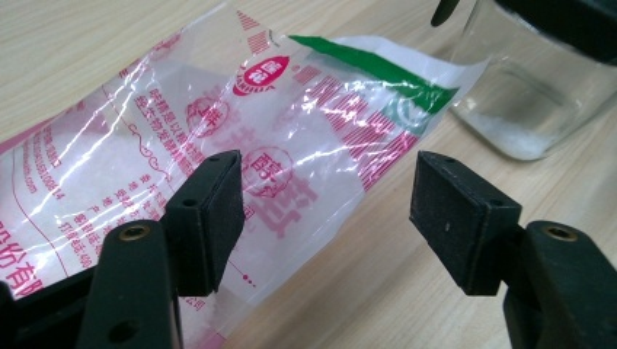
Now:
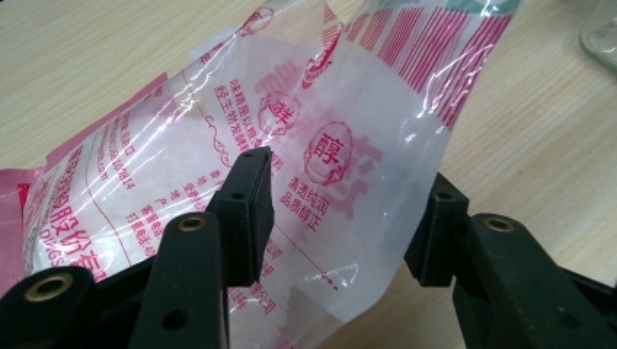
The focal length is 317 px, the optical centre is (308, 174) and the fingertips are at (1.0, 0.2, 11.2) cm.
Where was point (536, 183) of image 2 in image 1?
[404, 199]
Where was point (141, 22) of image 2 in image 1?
[60, 27]
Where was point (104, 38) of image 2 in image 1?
[11, 38]
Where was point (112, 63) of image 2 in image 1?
[25, 68]
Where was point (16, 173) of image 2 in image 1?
out of view
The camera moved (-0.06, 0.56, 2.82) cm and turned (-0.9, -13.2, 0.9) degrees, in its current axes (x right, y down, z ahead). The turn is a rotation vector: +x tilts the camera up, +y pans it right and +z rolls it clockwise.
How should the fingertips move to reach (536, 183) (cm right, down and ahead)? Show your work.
In image 1: (404, 199)
Lens distortion: small
Without the rotation = (404, 199) rotated by (0.9, 13.2, -0.9) degrees = (492, 194)
Parallax in x = 492 - 536 = -44 px
Pixels from centre = 492 - 308 = 184 px
Depth = (focal length · move right - pixels from centre · move ahead) / parallax = (317 · (-0.06) - 184 · 2.82) / (-44) = (-19.02 - 518.88) / (-44) = -537.9 / (-44) = 12.2 cm
Right of the camera = (x - centre x) · depth / focal length = (536 - 308) · 12.2 / 317 = 8.8 cm
Down from the camera = (y - centre y) · depth / focal length = (183 - 174) · 12.2 / 317 = 0.3 cm
From the fingertips = (right, down, depth) - fingertips = (8.8, 0.3, 12.2) - (1.0, 0.2, 11.2) = (7.8, 0.1, 1.0) cm
Is that point where the fingertips would close? no
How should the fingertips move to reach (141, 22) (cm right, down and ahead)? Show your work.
In image 1: (60, 27)
Lens distortion: small
Without the rotation = (60, 27) rotated by (0.9, 13.2, -0.9) degrees = (158, 44)
Parallax in y = 44 - 22 = 22 px
Pixels from centre = 44 - 174 = -130 px
Depth = (focal length · move down - pixels from centre · move ahead) / parallax = (317 · 0.56 - (-130) · 2.82) / 22 = (177.52 - (-366.6)) / 22 = 544.12 / 22 = 24.7 cm
Right of the camera ≈ -13.1 cm
Down from the camera ≈ -12.1 cm
From the fingertips = (right, down, depth) - fingertips = (-13.1, -12.1, 24.7) - (1.0, 0.2, 11.2) = (-14.1, -12.3, 13.5) cm
Is that point where the fingertips would close? no
